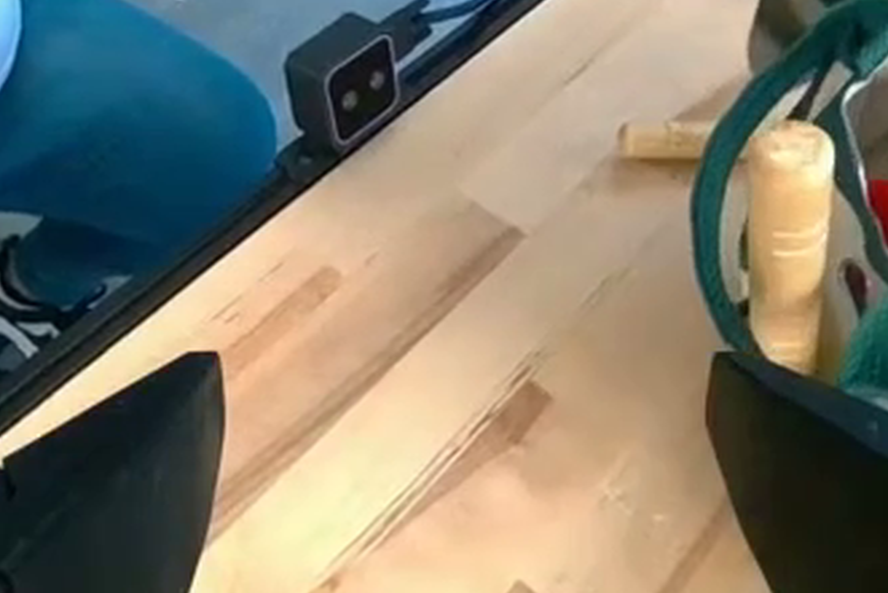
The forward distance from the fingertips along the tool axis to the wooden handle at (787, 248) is 0.085 m.
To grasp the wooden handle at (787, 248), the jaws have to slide right.
